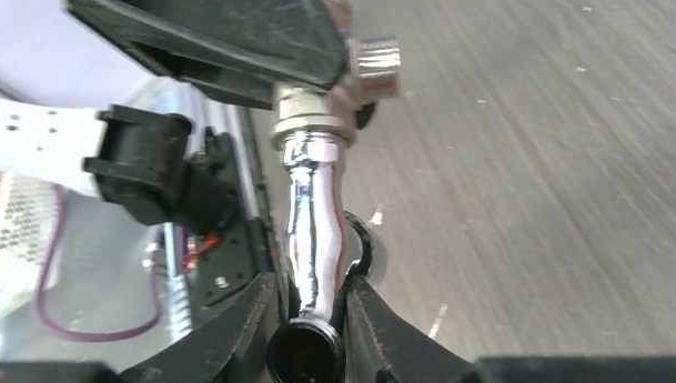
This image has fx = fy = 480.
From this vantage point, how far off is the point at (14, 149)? about 0.367m
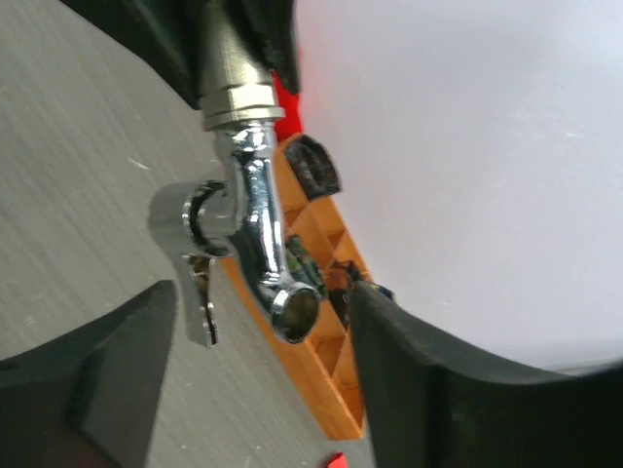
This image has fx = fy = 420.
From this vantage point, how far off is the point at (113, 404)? about 0.090m
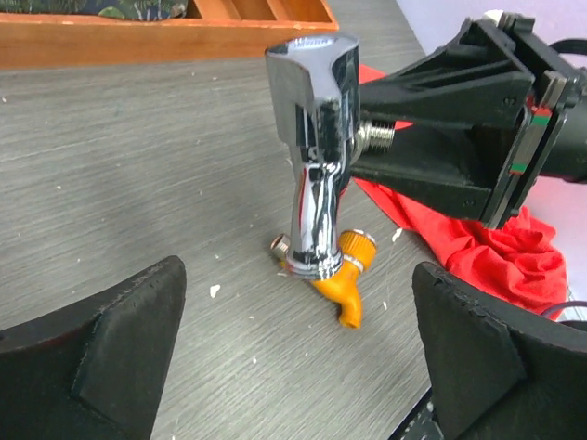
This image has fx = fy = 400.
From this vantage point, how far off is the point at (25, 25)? about 0.255m
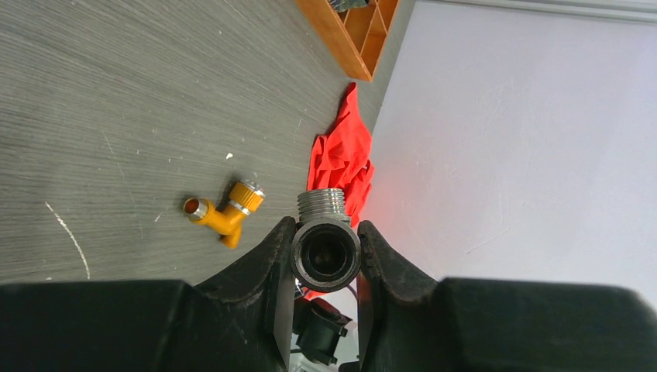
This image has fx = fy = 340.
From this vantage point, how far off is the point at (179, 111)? about 0.303m
